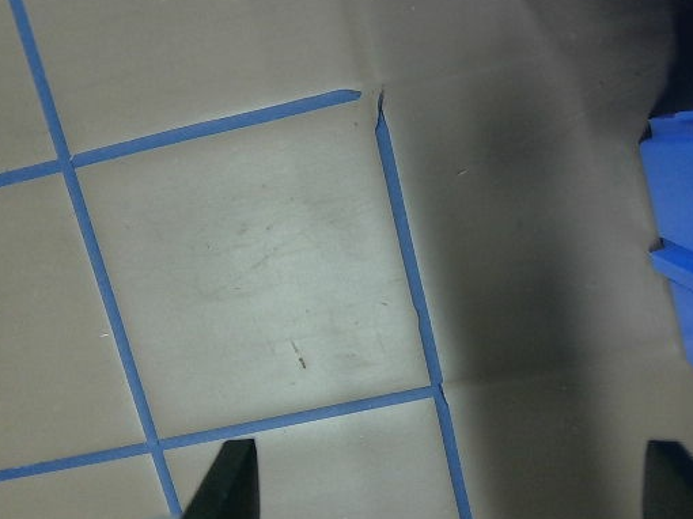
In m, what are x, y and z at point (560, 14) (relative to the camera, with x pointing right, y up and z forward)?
(0.150, 0.172, 0.430)

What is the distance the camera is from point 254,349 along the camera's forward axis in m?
0.503

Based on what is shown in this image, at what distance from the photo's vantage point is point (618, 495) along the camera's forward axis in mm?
493

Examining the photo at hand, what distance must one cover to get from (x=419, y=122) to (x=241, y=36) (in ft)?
0.468

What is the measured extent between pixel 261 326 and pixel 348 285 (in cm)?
7.6

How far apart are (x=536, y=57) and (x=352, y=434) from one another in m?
0.320

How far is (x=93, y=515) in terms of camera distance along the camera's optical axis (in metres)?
0.547

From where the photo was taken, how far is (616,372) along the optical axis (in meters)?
0.474

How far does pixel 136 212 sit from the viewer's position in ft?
1.612

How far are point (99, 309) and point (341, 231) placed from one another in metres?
0.202

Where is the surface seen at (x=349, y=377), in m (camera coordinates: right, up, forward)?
(0.003, -0.093, 0.499)

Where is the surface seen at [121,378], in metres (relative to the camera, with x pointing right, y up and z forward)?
(-0.180, -0.096, 0.520)

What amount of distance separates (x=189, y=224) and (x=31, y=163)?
128mm

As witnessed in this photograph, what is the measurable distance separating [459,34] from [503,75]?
0.139 feet

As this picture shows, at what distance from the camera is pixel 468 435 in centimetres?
49.7

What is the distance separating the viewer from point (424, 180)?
1.516ft

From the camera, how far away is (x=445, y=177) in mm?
460

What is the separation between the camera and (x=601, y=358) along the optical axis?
0.473m
